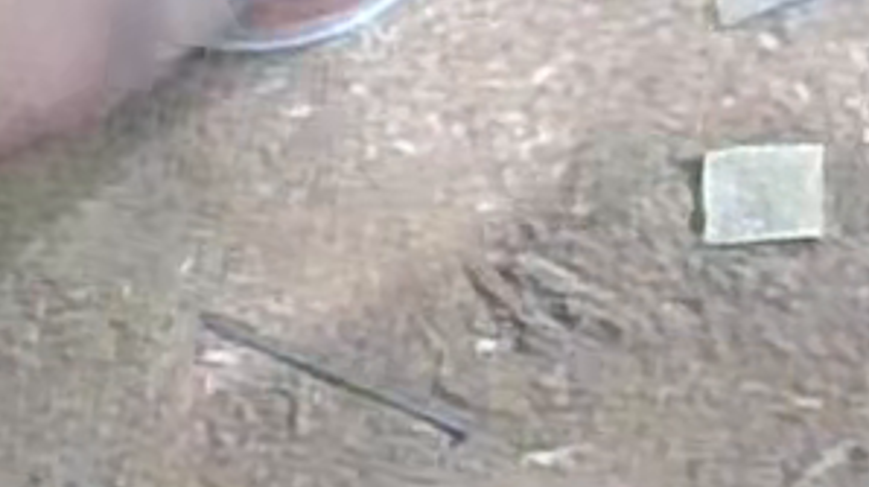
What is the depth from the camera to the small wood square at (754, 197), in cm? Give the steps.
Opposite edges: (696, 197), (828, 197)
True size across the line of sight: about 4.6 cm
Apparent size = 828 - 696 = 132 px
Focal length: about 1900 px
Depth = focal length * true size / apparent size = 1900 * 4.6 / 132 = 66.2 cm
